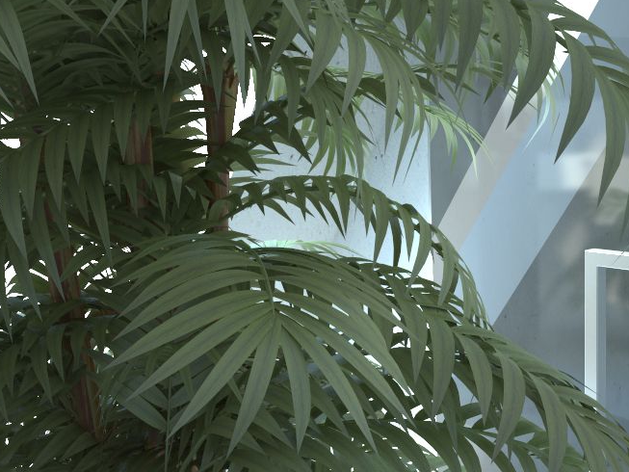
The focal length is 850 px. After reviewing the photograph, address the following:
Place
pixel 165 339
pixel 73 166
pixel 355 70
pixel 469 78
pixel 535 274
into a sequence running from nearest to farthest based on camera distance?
pixel 165 339
pixel 355 70
pixel 73 166
pixel 469 78
pixel 535 274

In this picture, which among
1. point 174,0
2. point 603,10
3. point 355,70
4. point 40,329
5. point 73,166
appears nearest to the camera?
point 174,0

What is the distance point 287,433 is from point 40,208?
0.27 metres

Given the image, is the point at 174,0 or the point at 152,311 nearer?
the point at 174,0

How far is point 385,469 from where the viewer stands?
0.79 m

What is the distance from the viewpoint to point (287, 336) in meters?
0.47

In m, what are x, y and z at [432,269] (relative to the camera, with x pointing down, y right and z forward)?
(0.09, 0.31, 2.26)

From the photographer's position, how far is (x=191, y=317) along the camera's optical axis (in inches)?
18.3

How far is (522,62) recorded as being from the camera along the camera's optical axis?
95 centimetres

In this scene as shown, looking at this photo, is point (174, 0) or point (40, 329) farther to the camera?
point (40, 329)

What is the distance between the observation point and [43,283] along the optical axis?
0.96m

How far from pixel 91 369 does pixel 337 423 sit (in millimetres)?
312

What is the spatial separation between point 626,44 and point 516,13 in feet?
4.08

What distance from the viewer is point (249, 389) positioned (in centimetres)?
44

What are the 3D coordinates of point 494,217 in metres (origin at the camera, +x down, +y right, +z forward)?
(-0.05, 0.43, 2.05)

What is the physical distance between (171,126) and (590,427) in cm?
48

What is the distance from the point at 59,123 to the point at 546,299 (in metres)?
1.47

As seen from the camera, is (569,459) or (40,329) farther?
(40,329)

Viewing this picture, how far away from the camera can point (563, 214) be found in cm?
189

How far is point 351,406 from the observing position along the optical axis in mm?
445

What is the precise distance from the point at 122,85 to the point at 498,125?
1.40 m

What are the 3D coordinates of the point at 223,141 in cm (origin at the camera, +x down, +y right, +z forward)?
(-9, -9, 84)

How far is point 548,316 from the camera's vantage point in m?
1.95
